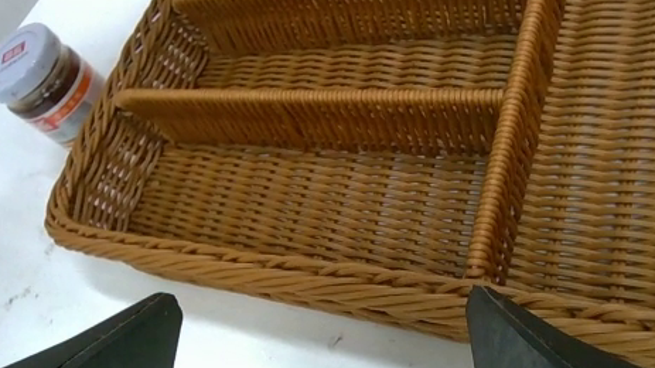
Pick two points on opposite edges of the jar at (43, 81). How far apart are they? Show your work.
Actual span ≈ 5.9 cm
Opposite edges: (19, 117), (68, 47)
Span in pixels = sqrt((68 - 19)^2 + (117 - 47)^2) = 85 px
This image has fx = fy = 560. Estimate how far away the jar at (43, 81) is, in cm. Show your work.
Depth = focal length * actual span / span in pixels = 560 * 5.9 / 85 = 38.9 cm
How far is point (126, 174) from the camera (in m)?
0.375
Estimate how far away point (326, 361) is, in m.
0.286
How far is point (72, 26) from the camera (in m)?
0.567
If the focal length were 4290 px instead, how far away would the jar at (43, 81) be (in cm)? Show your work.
Depth = focal length * actual span / span in pixels = 4290 * 5.9 / 85 = 297.8 cm
